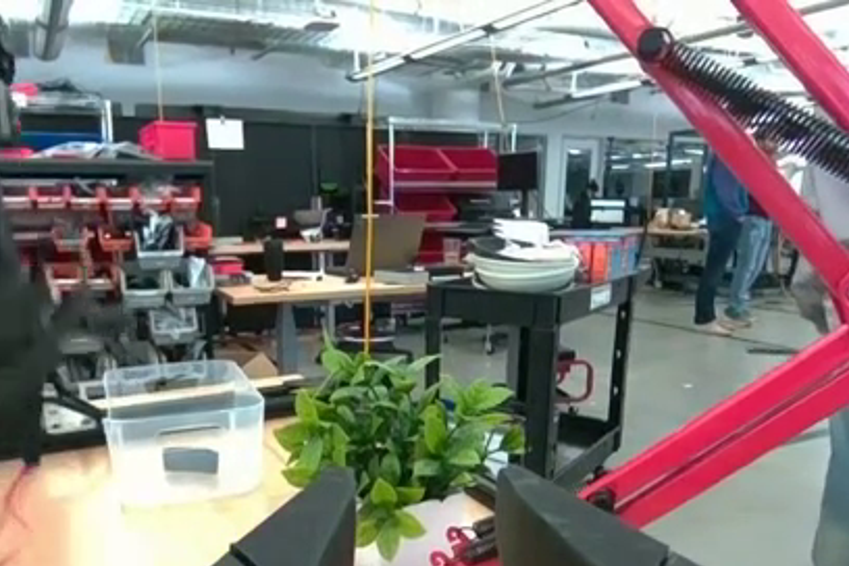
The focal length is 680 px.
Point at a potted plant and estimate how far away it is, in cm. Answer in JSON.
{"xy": [386, 450], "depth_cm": 39.5}
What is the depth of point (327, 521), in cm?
8.4
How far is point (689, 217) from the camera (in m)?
4.984
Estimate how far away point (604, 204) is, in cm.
501.0
